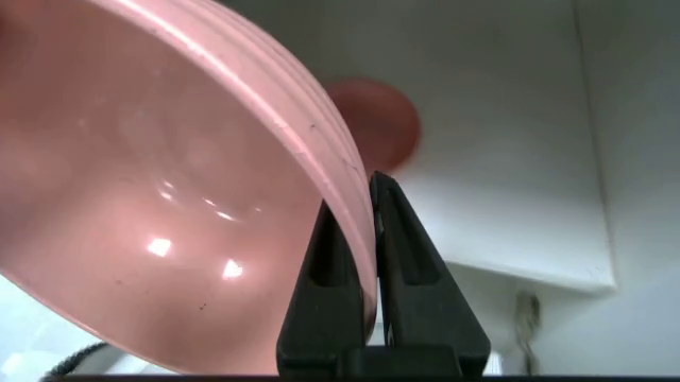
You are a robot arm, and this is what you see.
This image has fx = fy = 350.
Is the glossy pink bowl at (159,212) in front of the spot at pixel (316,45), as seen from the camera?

Yes

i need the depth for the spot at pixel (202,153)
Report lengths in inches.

5.8 inches

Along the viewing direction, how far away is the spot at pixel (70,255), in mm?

140 millimeters

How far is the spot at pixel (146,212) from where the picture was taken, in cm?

15.5 centimeters

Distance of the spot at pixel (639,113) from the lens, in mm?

269 millimeters

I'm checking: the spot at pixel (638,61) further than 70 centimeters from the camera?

No

